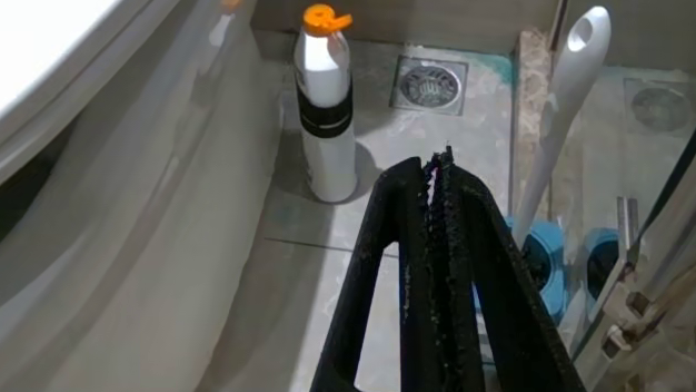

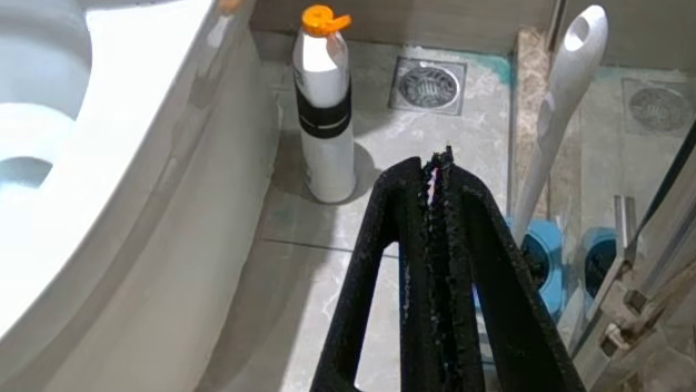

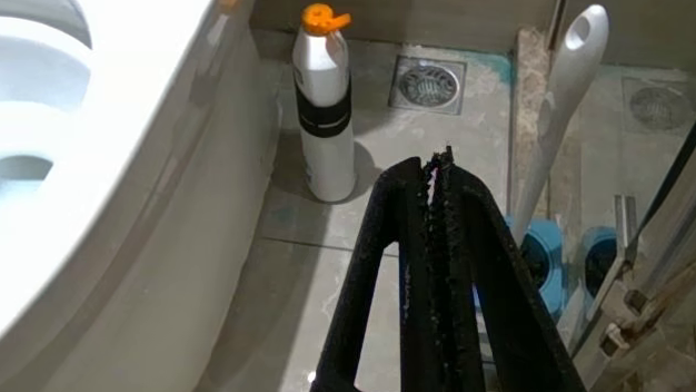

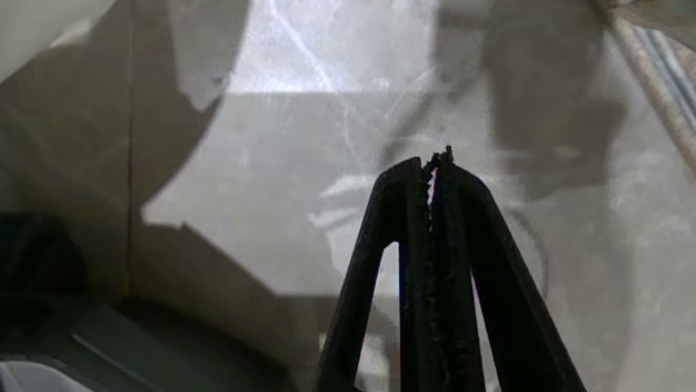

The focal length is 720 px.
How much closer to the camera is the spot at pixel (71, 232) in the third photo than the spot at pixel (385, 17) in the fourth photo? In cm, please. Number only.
18.5
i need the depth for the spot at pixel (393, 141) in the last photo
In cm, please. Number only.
61.0
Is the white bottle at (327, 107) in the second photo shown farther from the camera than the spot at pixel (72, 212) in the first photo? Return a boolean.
true
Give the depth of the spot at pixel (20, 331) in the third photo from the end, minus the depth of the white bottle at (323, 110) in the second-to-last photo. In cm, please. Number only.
-37.6
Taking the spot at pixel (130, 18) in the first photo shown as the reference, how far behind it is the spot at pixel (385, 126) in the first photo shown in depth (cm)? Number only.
50.3
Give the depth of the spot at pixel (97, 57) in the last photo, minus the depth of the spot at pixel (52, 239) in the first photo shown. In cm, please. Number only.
22.3
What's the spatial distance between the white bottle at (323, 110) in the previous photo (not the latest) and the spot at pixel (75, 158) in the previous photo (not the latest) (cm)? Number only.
35.5
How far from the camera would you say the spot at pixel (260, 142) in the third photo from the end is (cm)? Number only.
84.9
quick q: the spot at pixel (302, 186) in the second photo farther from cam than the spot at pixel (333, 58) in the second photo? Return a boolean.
true
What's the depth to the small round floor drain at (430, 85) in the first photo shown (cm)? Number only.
97.1
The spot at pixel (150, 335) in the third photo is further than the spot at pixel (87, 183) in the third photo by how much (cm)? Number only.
23.5
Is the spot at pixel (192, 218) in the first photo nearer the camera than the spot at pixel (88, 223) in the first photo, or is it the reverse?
spot at pixel (88, 223) in the first photo
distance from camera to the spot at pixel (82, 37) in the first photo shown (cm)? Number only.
39.8
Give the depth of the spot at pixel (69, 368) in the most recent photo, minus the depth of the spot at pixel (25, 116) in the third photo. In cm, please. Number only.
-19.6
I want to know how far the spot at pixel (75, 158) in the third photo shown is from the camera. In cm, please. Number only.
41.9
